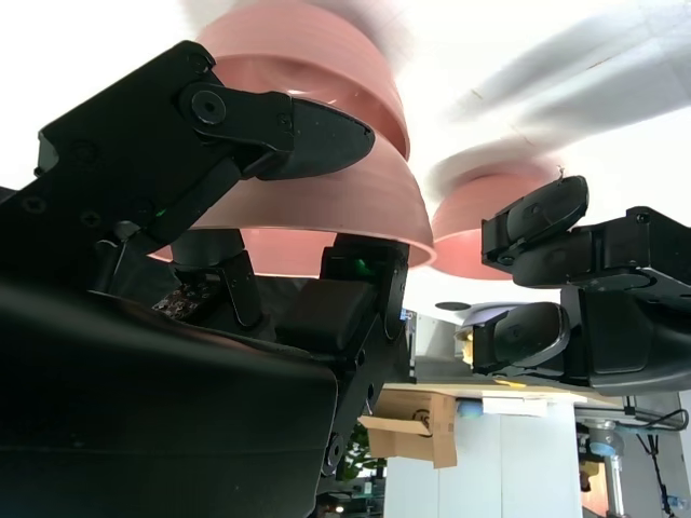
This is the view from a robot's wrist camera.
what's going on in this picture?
black robot grippers are working around some pink bowls near a white surface, with a cardboard box and other clutter in the background.
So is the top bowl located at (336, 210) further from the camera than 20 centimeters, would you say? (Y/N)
N
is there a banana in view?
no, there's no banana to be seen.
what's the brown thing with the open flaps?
it's a cardboard box.
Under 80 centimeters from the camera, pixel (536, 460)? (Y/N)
N
